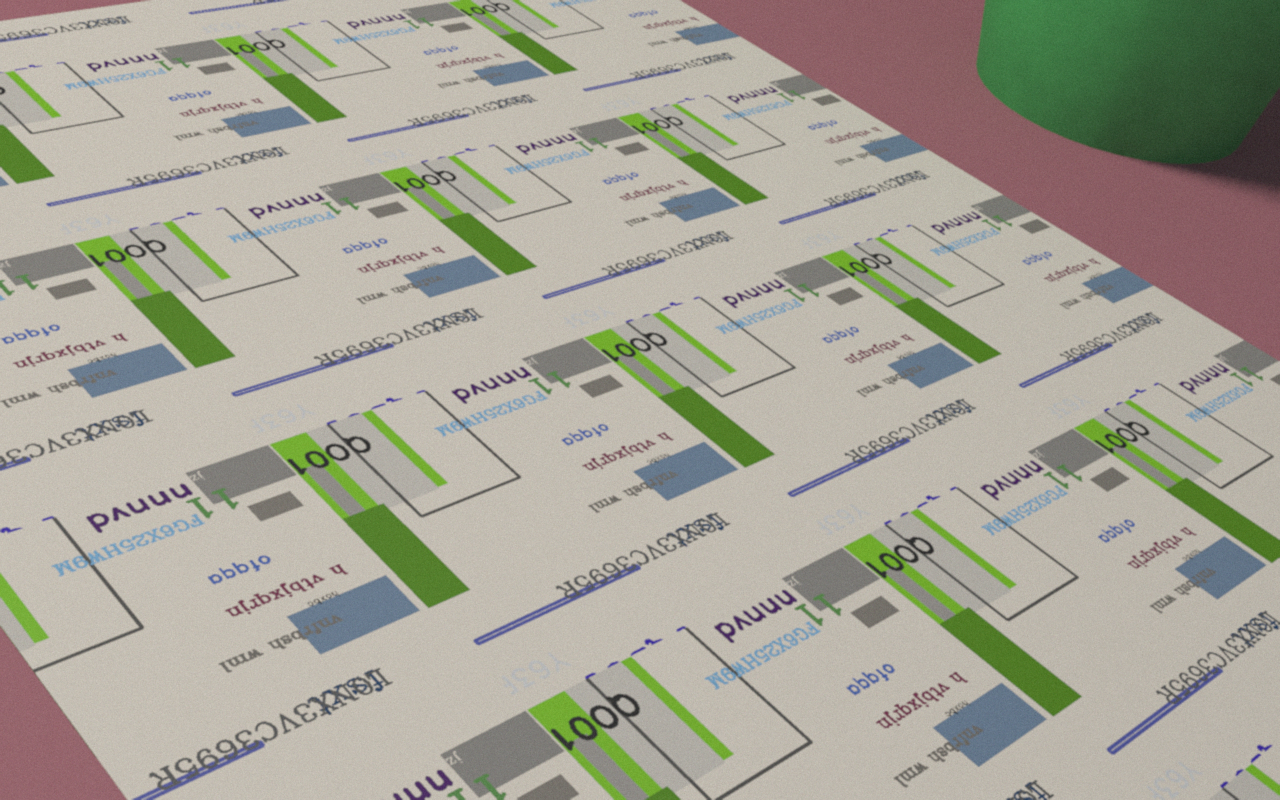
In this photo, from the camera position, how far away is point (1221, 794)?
19.7cm

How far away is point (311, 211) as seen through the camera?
267 mm

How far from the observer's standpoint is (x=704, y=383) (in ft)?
0.813

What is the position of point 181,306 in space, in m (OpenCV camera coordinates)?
(-0.068, -0.014, 0.239)

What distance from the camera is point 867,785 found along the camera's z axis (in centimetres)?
18.7

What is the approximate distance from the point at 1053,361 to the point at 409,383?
0.362ft

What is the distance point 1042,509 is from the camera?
0.237 m

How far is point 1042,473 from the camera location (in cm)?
24.5

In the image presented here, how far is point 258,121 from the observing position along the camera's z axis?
0.946 feet

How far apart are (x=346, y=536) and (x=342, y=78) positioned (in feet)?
0.430

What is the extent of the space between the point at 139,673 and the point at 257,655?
13 millimetres

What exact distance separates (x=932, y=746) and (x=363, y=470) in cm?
8.2

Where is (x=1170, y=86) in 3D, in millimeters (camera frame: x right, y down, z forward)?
(110, -65, 334)

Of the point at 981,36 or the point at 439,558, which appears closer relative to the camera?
the point at 439,558

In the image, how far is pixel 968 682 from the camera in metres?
0.205

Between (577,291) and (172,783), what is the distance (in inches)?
4.57

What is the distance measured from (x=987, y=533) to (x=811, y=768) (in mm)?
57

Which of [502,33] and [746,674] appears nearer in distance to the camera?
[746,674]

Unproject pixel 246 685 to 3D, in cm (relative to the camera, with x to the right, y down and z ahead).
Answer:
(-4.5, 3.2, 18.2)

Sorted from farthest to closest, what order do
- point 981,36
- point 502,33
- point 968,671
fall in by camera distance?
point 981,36 > point 502,33 > point 968,671

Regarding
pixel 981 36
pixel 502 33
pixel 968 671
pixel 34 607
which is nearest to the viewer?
pixel 34 607

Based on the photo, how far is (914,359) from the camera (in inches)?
10.41

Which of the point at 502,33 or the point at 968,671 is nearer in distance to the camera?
the point at 968,671
